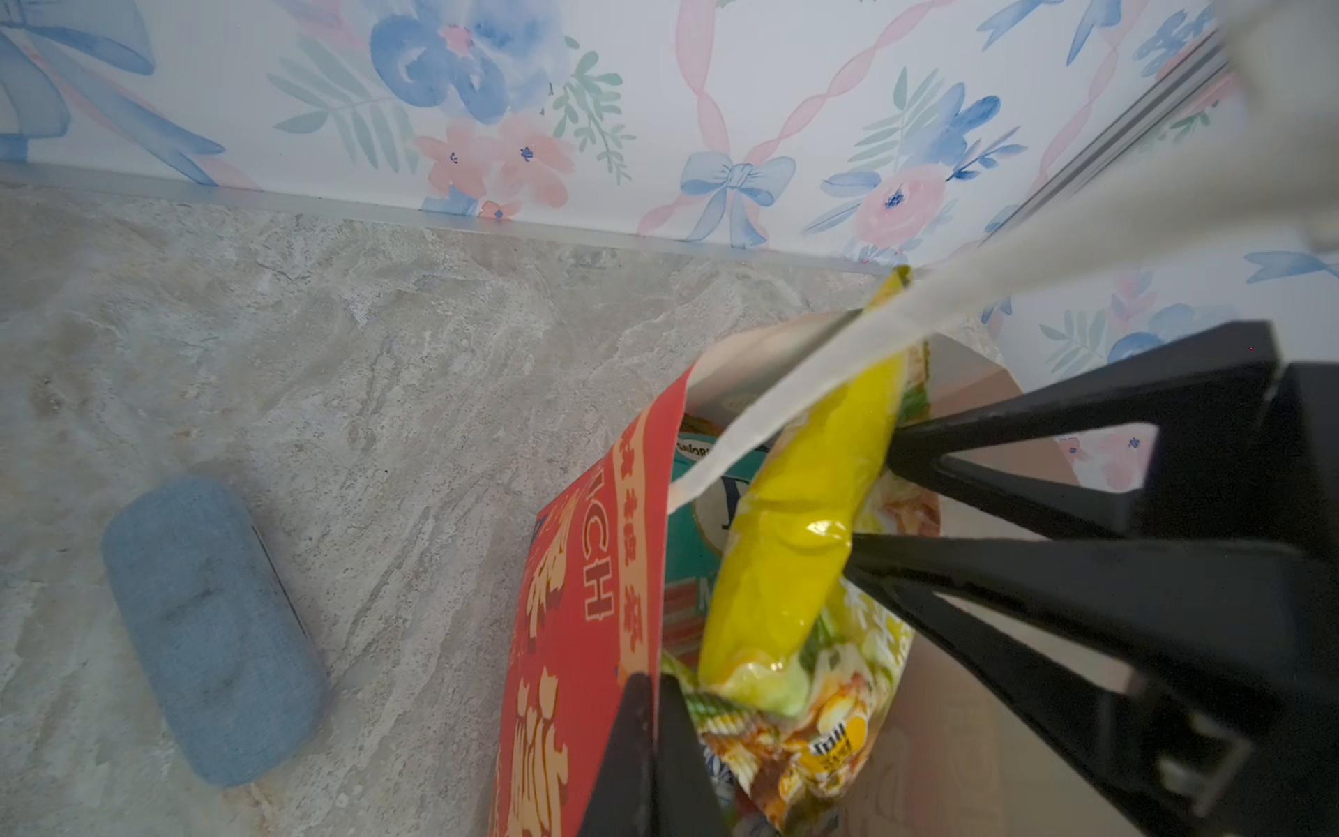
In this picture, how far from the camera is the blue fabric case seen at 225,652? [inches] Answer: Estimated at 9.4 inches.
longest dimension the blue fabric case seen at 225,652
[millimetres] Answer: That's around 157 millimetres.
